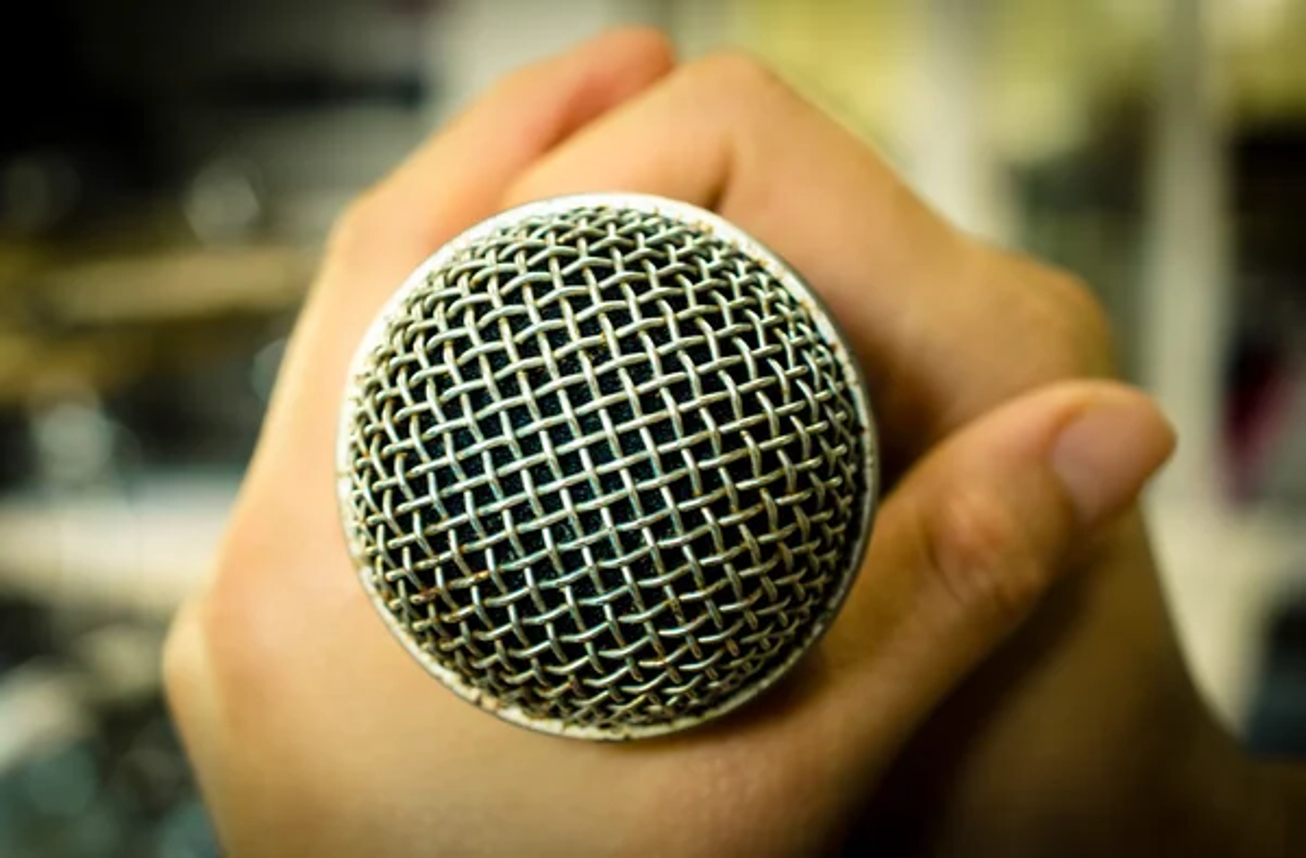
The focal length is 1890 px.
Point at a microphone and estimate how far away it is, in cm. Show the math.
Location: (608, 464)
Edges: (516, 212), (695, 721)
Apparent size = sqrt((695 - 516)^2 + (721 - 212)^2) = 540 px
Actual size: about 5.1 cm
Depth = focal length * actual size / apparent size = 1890 * 5.1 / 540 = 17.9 cm
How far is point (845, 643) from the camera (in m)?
0.207
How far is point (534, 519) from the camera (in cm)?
17.5
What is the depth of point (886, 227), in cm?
24.9
